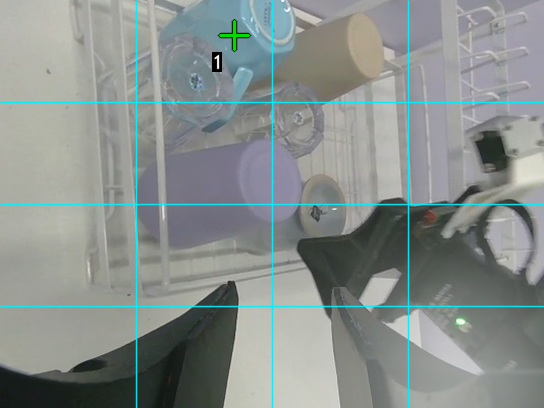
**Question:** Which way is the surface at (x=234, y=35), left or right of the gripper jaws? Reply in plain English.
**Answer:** Left, as far as I can tell.

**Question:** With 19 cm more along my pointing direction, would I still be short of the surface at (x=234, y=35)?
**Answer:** yes

